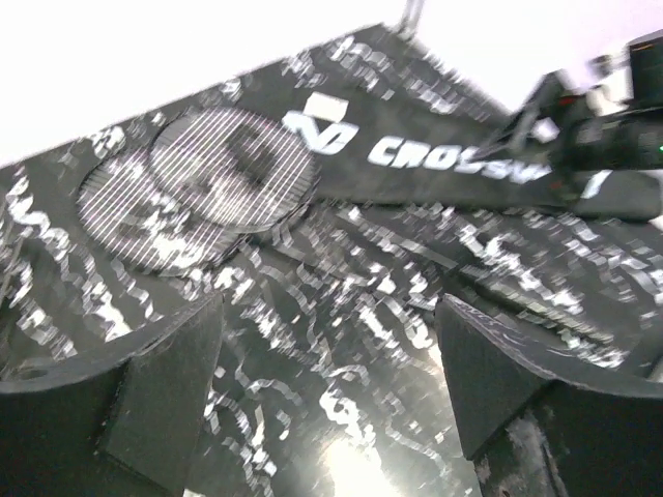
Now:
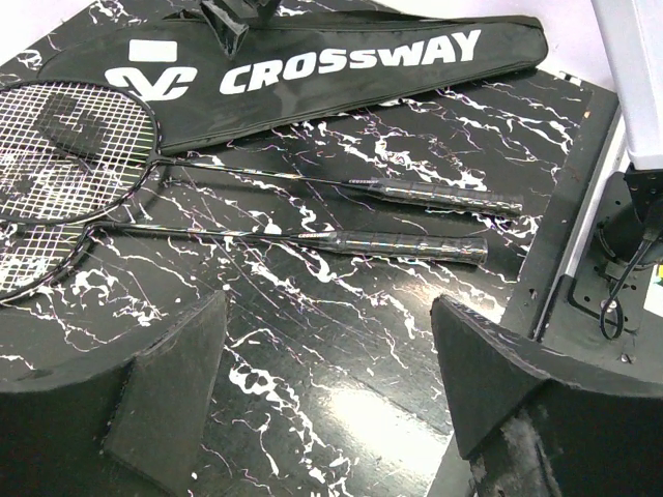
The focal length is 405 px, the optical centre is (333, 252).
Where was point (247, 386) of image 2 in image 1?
[334, 411]
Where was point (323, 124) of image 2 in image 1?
[447, 212]
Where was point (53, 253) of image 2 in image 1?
[209, 249]
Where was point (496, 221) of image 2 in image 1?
[582, 344]
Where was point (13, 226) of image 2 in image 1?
[186, 216]
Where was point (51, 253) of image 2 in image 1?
[207, 249]
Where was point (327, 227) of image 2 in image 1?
[430, 301]
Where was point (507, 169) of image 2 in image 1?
[601, 301]
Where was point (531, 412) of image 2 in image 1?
on the gripper
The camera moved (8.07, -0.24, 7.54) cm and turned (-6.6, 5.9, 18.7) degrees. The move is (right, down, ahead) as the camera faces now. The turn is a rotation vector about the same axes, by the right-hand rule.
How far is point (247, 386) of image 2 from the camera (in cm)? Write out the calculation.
Same point in image 1: (334, 411)
Lens distortion: small
Without the rotation = (334, 411) rotated by (6.6, -5.9, -18.7) degrees = (335, 358)
Disparity in x = 335 - 247 = 88 px
Pixels from centre = 335 - 333 = 2 px
Depth = (focal length * move right - pixels from centre * move ahead) / disparity = (405 * 8.07 - 2 * 7.54) / 88 = (3268.35 - 15.08) / 88 = 3253.27 / 88 = 37.0 cm
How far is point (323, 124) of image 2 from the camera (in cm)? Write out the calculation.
Same point in image 1: (447, 212)
Lens distortion: small
Without the rotation = (447, 212) rotated by (6.6, -5.9, -18.7) degrees = (380, 138)
Disparity in x = 380 - 323 = 57 px
Pixels from centre = 380 - 333 = 47 px
Depth = (focal length * move right - pixels from centre * move ahead) / disparity = (405 * 8.07 - 47 * 7.54) / 57 = (3268.35 - 354.38) / 57 = 2913.97 / 57 = 51.1 cm
